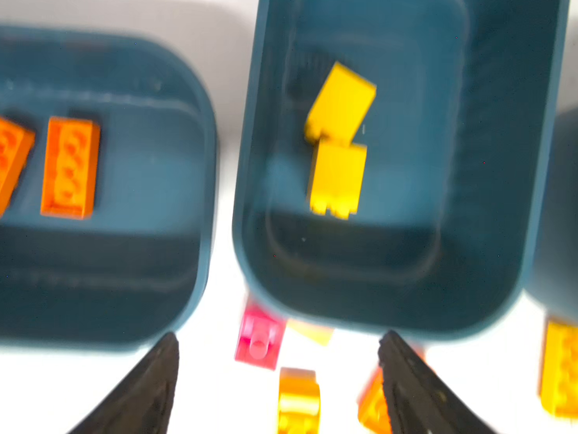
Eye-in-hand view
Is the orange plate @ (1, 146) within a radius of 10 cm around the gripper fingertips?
Nope
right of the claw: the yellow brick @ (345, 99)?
Yep
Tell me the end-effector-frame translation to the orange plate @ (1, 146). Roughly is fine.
Shift 20 cm to the left, 3 cm up and 13 cm forward.
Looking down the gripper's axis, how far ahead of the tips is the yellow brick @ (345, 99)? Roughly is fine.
12 cm more.
